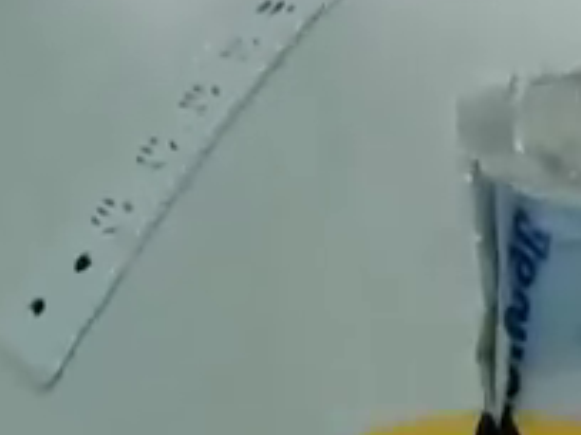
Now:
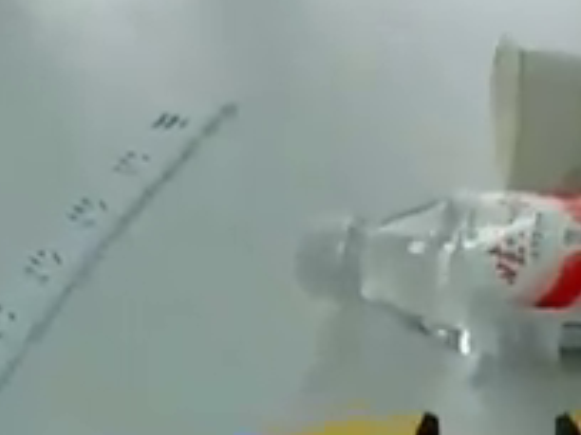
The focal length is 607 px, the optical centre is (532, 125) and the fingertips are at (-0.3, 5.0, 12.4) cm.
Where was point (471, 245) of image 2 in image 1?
out of view
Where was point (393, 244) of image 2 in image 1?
[551, 98]
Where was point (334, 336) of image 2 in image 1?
[473, 200]
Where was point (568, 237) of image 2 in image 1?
out of view
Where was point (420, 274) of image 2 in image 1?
[578, 123]
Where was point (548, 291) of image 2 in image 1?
out of view
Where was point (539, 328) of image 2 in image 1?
out of view
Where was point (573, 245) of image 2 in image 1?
out of view
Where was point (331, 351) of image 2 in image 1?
[482, 208]
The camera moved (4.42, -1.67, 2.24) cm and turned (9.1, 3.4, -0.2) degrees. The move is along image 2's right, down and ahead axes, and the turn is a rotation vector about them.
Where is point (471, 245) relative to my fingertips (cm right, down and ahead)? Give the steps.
Match in image 1: out of view, so can't triangulate
Estimated depth ~ 20.4 cm
Right of the camera = (x - centre x) * depth / focal length = (471 - 532) * 20.4 / 607 = -2.1 cm
Down from the camera = (y - centre y) * depth / focal length = (245 - 125) * 20.4 / 607 = 4.0 cm
From the fingertips = (right, down, depth) - fingertips = (-2.1, 4.0, 20.4) - (-0.3, 5.0, 12.4) = (-1.8, -1.0, 8.0) cm
Between the fingers? no
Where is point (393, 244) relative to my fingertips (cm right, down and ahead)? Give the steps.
Match in image 1: (551, 98)
Lens distortion: small
Without the rotation = (551, 98) rotated by (-9.1, -3.4, 0.2) degrees = (515, 195)
Parallax in x = 515 - 393 = 122 px
Pixels from centre = 515 - 532 = -17 px
Depth = (focal length * move right - pixels from centre * move ahead) / parallax = (607 * 4.42 - (-17) * 2.24) / 122 = (2682.94 - (-38.08)) / 122 = 2721.02 / 122 = 22.3 cm
Right of the camera ~ -5.3 cm
Down from the camera ~ 4.5 cm
From the fingertips = (right, down, depth) - fingertips = (-5.3, 4.5, 22.3) - (-0.3, 5.0, 12.4) = (-5.0, -0.5, 9.9) cm
Between the fingers? no
